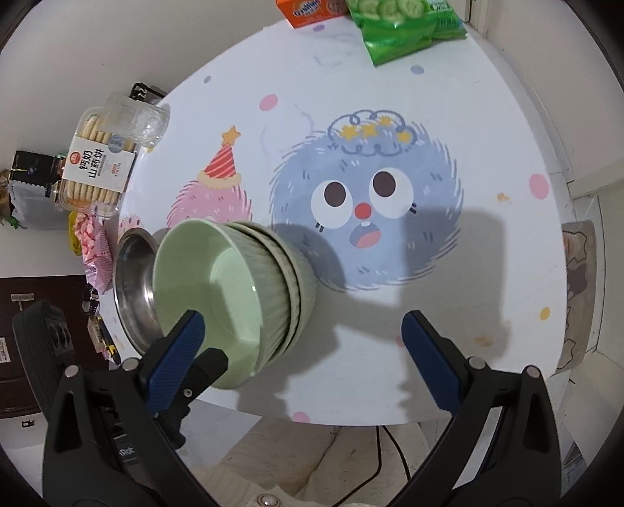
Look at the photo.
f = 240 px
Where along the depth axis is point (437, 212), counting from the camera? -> 7 inches
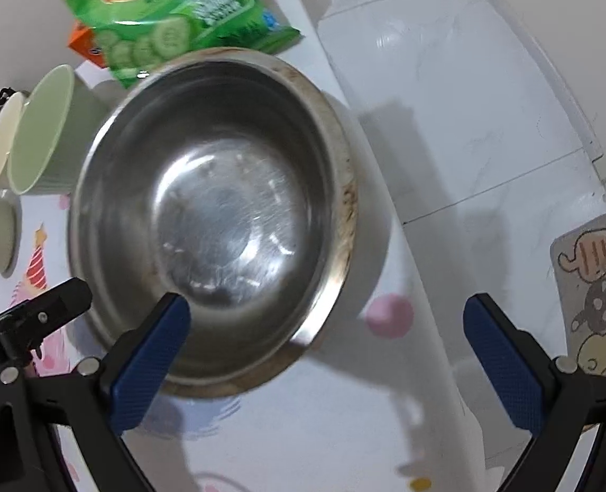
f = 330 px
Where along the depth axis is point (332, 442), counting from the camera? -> 6 inches
